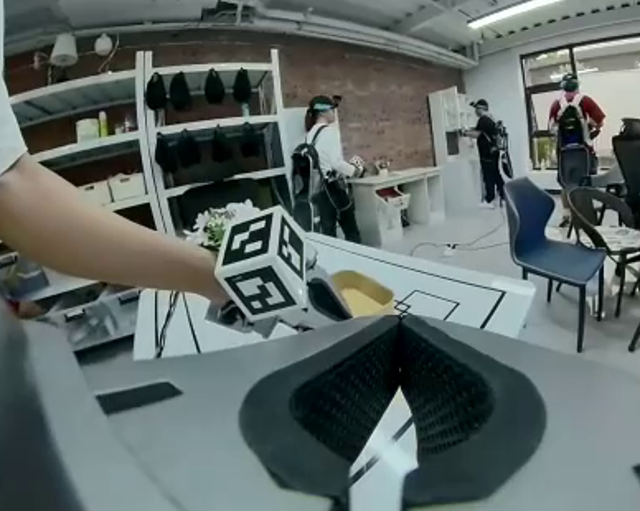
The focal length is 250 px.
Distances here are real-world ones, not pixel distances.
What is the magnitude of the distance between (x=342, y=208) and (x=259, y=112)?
4.656 feet

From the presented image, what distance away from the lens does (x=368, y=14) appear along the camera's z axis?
2.284 meters

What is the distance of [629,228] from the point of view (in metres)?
0.822

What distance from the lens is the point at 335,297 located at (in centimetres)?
35.5

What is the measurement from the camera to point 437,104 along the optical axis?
10.014 feet

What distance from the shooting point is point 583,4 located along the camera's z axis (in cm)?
92.6

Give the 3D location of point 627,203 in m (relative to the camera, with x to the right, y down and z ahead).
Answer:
(2.099, -0.225, 0.870)

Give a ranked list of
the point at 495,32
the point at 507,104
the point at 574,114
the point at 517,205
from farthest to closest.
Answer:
the point at 507,104 > the point at 495,32 > the point at 574,114 > the point at 517,205

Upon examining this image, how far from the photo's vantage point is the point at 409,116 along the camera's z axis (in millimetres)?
3209

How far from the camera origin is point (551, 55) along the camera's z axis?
1990mm

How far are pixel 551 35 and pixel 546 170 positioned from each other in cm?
239.6

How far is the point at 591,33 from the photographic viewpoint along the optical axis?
1.243 m

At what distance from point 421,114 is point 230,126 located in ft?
9.802

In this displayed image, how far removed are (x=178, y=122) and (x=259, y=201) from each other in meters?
1.285

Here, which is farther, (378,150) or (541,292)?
(378,150)

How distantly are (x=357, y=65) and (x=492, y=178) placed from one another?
255.8 cm

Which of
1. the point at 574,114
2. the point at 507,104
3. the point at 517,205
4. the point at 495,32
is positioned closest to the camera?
the point at 517,205

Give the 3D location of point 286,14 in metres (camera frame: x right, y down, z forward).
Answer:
(-0.525, -2.314, 1.841)

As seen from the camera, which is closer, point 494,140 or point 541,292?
point 541,292

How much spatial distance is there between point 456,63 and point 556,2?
1.986 m

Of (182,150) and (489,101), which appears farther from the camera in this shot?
(489,101)

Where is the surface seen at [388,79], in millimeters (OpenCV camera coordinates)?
(854, -2491, 2895)

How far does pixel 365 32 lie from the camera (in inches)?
85.46
